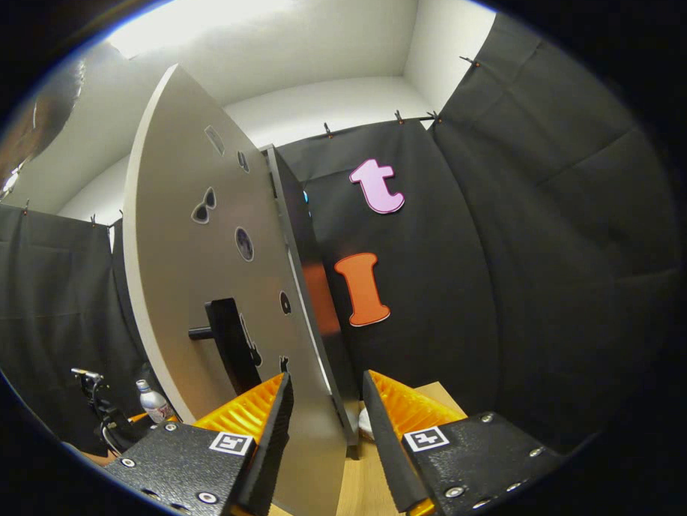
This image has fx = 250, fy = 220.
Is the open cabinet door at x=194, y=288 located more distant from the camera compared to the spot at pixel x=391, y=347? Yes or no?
No.
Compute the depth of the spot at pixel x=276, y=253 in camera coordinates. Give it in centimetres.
36.9 centimetres.
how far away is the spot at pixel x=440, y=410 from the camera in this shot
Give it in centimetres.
8.2 centimetres.
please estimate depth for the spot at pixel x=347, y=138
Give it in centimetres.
103.1 centimetres.
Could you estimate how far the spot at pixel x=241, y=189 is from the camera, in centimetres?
29.1 centimetres.
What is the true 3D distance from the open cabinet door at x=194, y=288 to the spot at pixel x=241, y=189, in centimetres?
19.9 centimetres.
